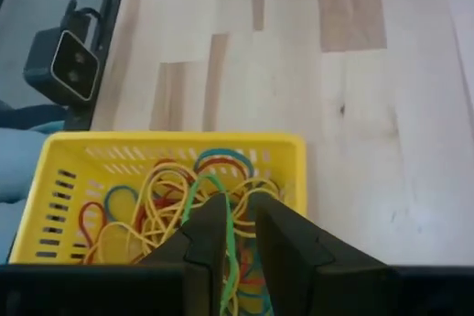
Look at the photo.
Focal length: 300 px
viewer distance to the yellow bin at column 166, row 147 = 17 centimetres.
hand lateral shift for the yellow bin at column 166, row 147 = Left 4 centimetres.
